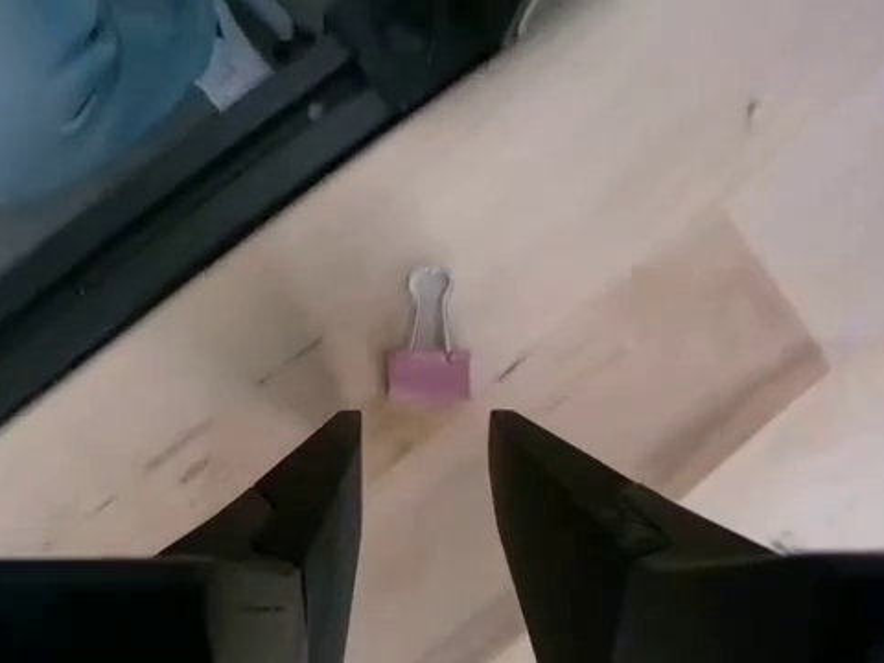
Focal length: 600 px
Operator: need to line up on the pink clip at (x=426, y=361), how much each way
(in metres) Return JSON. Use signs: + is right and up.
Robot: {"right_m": -0.001, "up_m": 0.011}
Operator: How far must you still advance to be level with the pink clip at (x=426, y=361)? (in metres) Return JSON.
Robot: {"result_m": 0.008}
